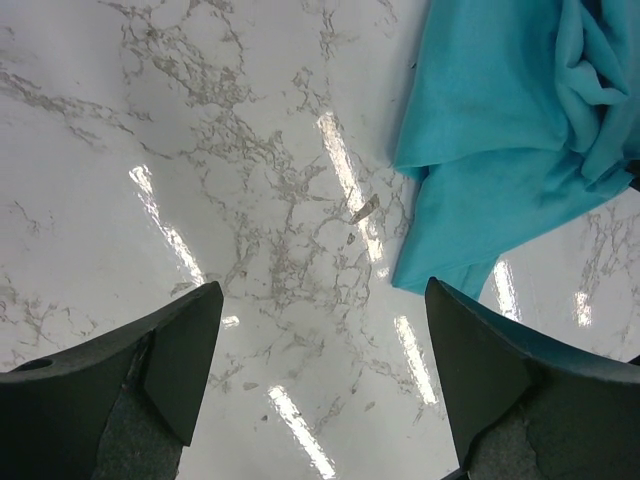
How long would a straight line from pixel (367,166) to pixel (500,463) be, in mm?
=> 190 millimetres
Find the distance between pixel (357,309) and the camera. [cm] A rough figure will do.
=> 28 centimetres
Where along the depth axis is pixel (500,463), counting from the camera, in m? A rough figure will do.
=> 0.09 metres
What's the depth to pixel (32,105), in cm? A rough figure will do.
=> 19 centimetres
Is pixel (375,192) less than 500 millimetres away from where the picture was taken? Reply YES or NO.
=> YES
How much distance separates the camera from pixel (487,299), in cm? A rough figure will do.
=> 32 centimetres
